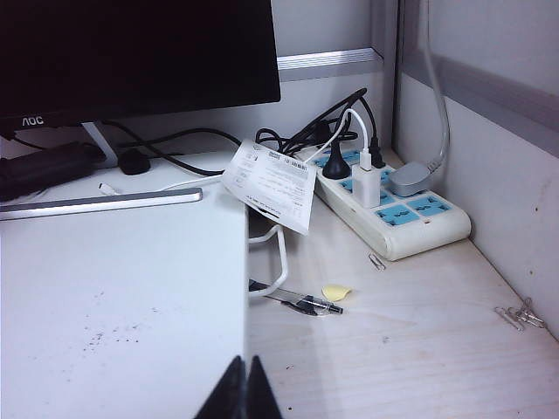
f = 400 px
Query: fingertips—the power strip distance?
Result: 35.9 centimetres
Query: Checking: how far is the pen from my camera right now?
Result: 35.8 centimetres
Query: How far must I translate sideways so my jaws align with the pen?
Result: right 2.0 centimetres
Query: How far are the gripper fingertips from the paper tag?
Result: 35.9 centimetres
